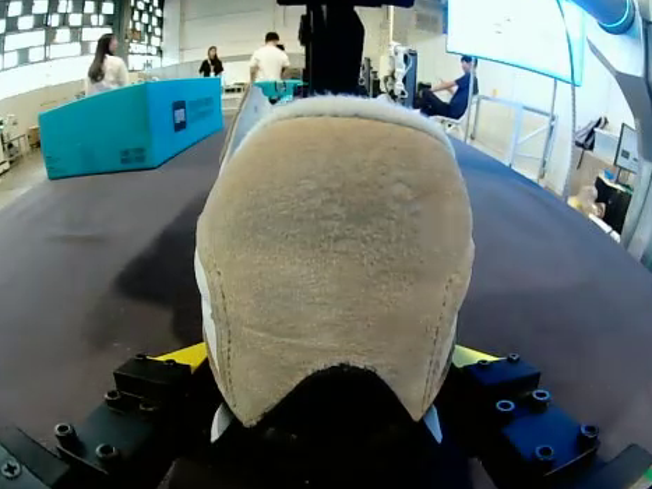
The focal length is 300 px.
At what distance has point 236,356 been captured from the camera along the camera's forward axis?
0.216 ft

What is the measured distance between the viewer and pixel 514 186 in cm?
38.9

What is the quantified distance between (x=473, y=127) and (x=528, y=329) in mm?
4560

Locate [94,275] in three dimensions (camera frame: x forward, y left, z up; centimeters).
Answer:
(17.6, 17.9, -2.7)

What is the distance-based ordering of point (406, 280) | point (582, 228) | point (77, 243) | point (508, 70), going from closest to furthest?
point (406, 280), point (77, 243), point (582, 228), point (508, 70)

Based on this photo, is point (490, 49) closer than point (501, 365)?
No

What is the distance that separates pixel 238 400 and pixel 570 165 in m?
3.382

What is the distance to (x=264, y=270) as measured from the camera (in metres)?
0.062

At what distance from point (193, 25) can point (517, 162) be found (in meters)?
6.574

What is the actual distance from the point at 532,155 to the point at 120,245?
12.264ft

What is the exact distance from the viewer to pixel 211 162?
0.419 m

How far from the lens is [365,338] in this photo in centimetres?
6.3

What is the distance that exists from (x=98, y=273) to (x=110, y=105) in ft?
1.071

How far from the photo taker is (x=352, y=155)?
56mm

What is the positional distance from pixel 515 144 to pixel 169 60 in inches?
262.53

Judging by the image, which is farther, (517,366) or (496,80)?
(496,80)

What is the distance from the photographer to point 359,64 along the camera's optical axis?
16.1cm

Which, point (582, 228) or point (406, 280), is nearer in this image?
point (406, 280)

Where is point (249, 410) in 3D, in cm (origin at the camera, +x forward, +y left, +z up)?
(6.5, 2.0, -4.2)

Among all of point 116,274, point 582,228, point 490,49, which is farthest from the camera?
point 490,49

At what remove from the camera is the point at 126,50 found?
409.1 cm

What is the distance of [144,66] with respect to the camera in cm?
463.3

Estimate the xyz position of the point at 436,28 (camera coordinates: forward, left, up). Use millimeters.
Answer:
(4189, -2088, 4046)
